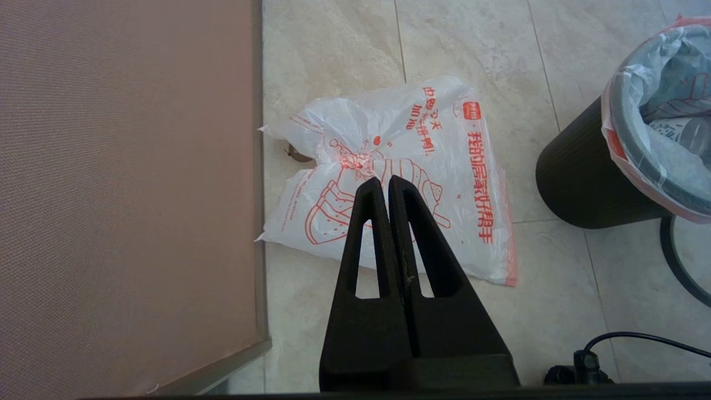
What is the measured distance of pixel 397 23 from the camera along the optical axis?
85.7 cm

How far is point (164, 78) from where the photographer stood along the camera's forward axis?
1.311 feet

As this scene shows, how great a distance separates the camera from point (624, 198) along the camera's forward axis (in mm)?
516

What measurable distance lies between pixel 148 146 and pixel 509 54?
0.79m

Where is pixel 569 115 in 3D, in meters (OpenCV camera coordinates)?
(0.465, -0.189, 0.794)

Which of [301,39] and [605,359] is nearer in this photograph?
[605,359]

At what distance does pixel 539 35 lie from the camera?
0.87 meters

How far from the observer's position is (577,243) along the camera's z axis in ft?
2.26

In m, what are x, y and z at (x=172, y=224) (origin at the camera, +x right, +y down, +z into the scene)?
(-0.198, 0.024, 0.391)

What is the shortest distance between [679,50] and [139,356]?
73.0cm

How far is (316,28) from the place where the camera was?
84.0cm

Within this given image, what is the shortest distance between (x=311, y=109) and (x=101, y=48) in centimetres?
30.0

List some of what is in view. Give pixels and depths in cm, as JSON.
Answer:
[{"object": "black bin", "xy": [577, 178], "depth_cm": 58.8}]

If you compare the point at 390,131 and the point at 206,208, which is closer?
the point at 206,208

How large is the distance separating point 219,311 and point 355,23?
2.290ft

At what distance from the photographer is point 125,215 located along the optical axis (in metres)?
0.32

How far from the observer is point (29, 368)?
0.23 m

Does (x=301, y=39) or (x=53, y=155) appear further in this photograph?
(x=301, y=39)
